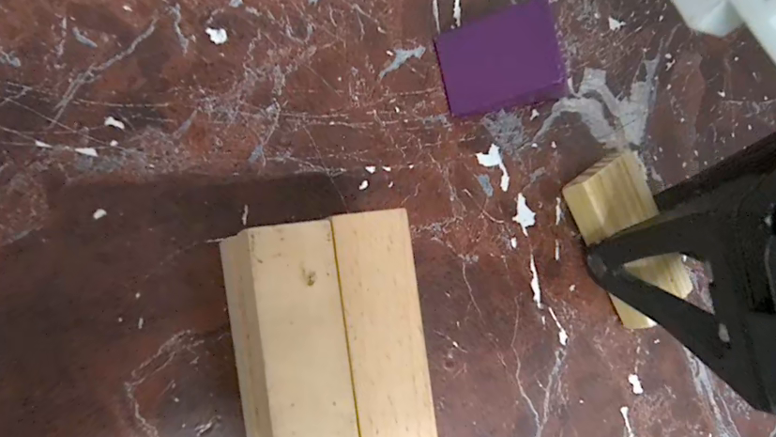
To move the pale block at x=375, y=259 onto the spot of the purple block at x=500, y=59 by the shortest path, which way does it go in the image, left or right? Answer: right
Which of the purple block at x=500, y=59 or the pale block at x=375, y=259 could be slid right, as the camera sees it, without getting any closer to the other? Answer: the purple block
